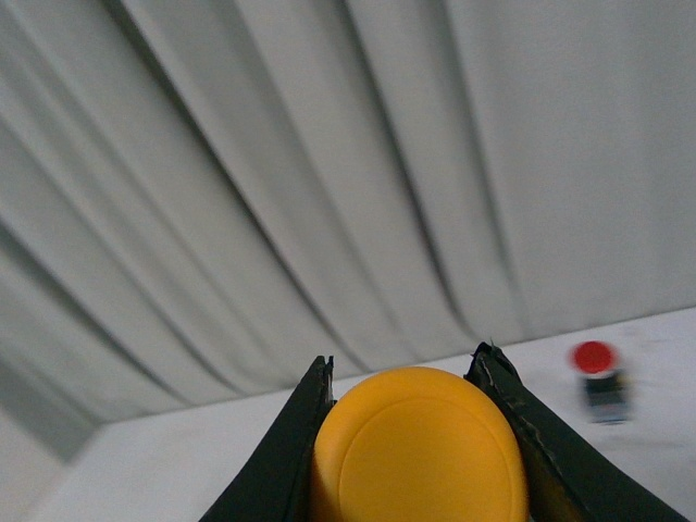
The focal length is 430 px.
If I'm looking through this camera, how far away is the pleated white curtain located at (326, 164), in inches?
16.1 inches.
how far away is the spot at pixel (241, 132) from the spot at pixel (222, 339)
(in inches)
11.8 inches.
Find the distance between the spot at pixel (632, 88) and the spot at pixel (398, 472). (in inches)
14.9 inches.
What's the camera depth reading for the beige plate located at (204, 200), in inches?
This image doesn't seem to have a beige plate in it.
